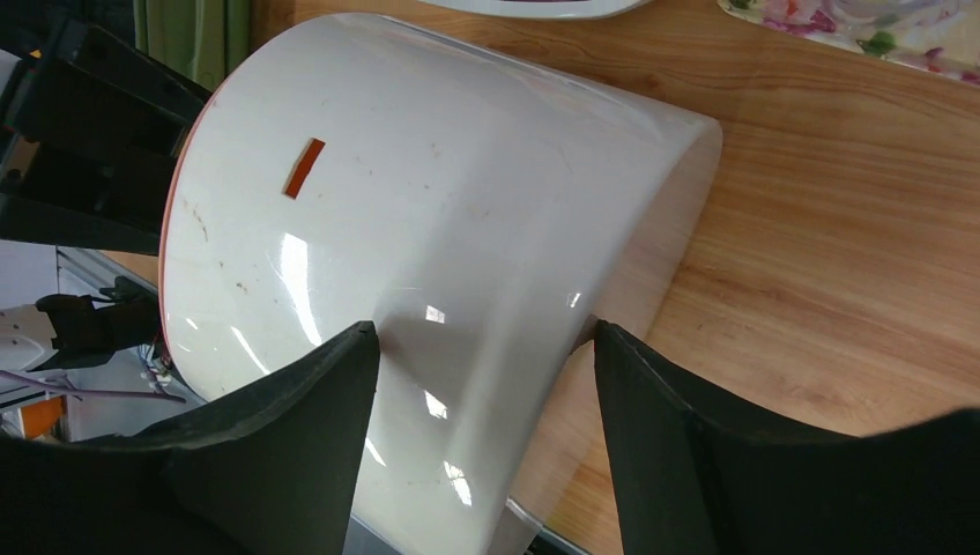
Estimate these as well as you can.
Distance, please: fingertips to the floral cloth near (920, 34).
approx. 29.6 cm

